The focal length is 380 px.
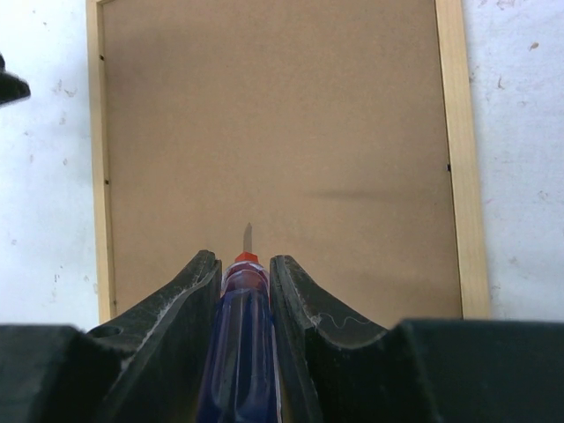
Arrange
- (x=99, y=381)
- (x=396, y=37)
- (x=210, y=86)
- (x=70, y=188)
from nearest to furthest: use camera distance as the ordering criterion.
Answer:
(x=99, y=381) < (x=396, y=37) < (x=210, y=86) < (x=70, y=188)

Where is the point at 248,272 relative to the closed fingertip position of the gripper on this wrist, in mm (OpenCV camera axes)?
(3, 3, -16)

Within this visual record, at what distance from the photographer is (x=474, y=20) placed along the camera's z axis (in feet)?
0.89

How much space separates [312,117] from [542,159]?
0.16m

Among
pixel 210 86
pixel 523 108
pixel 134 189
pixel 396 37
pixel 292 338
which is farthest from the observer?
pixel 134 189

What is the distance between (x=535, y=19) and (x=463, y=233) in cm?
14.6

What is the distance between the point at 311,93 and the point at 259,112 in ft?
0.15

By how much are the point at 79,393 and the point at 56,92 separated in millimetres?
471

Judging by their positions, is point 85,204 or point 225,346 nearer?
point 225,346

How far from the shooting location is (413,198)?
279 mm

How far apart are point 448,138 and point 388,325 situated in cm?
13.8

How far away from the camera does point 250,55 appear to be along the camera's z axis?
1.069ft

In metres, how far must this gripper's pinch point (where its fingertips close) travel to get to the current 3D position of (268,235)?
0.17

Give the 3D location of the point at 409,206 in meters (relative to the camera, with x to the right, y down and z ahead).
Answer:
(0.090, -0.003, 0.280)

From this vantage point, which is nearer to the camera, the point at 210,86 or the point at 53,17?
the point at 210,86

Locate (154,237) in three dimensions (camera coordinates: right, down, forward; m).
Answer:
(-0.123, 0.025, 0.362)

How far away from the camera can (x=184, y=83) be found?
0.35m

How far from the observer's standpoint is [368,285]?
28.8 cm

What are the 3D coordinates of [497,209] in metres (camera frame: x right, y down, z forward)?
(0.143, -0.001, 0.264)

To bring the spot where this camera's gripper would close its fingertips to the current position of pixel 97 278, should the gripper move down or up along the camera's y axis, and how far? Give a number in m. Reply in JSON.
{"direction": "down", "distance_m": 0.052}

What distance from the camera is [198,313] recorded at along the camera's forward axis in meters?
0.09

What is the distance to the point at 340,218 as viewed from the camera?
0.30 meters

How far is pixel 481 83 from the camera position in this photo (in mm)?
269

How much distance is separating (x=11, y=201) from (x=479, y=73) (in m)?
0.50

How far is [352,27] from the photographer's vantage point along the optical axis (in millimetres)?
297

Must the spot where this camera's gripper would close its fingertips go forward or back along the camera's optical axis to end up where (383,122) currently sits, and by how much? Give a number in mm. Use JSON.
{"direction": "forward", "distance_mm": 139}

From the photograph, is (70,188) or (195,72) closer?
(195,72)
